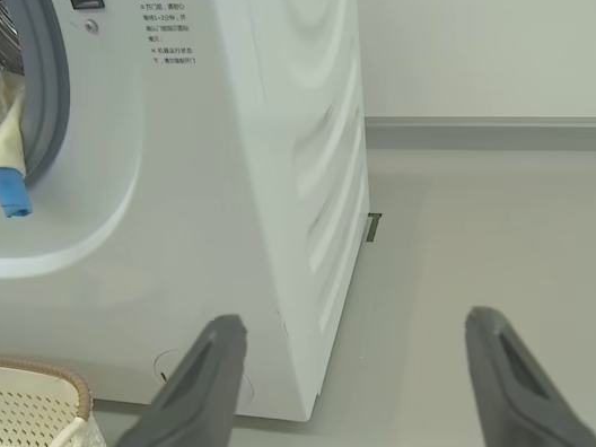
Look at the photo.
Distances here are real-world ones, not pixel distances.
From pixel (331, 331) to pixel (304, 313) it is 5.3 inches.
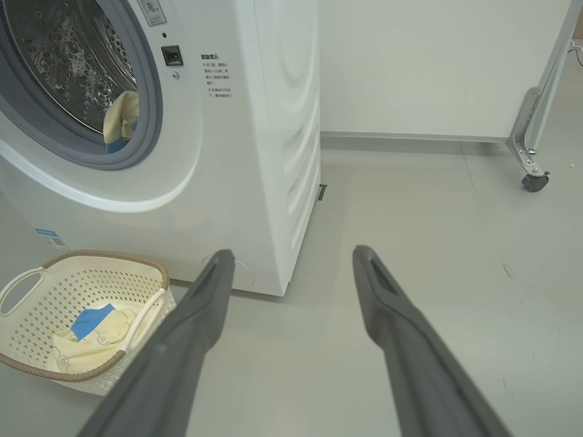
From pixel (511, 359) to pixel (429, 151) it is 27.3 inches.
